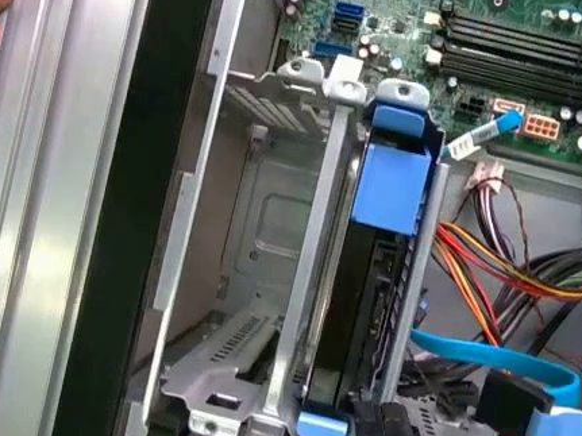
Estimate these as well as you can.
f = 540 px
What depth would a depth sensor at the camera report for the blue latch near (393, 178) (cm)?
17.3 cm
How much distance separates the camera from the point at (81, 431) (cm)?
17.3 cm
Is the point at (291, 35) more than 51 cm from where the picture was taken? Answer yes or no.
no
Tell me the distance between the camera and the drive cage near (315, 280). Use cm.
18.7 cm
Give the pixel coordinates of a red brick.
no red brick visible
